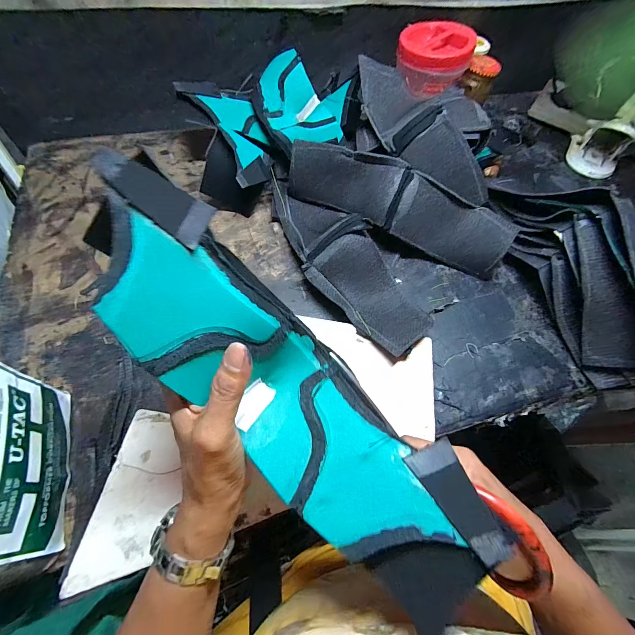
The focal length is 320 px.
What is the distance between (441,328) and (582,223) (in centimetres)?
20.7

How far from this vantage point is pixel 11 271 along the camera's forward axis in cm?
40.7

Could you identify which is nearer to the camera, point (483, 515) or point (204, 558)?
point (483, 515)

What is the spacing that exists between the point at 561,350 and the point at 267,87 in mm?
577

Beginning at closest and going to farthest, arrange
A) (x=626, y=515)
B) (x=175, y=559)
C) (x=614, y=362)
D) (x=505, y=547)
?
1. (x=505, y=547)
2. (x=175, y=559)
3. (x=614, y=362)
4. (x=626, y=515)

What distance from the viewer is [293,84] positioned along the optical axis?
1.659 ft

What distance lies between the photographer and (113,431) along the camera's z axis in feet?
1.049

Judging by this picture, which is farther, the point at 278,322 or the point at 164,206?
the point at 278,322

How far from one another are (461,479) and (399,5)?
0.732 metres

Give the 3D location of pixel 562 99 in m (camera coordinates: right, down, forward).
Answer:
(0.501, -0.445, 0.649)

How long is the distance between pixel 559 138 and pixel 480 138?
35.8cm

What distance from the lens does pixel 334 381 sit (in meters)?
0.244

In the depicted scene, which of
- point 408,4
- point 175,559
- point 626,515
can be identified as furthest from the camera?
point 626,515

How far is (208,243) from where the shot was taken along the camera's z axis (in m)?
0.198

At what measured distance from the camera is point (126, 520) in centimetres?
27.2

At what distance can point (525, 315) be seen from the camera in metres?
0.432

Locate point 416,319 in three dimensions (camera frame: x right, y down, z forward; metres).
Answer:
(0.119, 0.002, 0.381)

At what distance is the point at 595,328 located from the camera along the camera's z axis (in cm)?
37.1

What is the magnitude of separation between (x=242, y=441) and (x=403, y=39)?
25.78 inches

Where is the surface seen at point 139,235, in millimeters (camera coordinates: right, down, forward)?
(-103, -47, 183)

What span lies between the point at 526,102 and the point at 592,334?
57.7 centimetres

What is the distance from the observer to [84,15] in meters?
0.461

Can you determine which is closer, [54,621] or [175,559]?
[175,559]
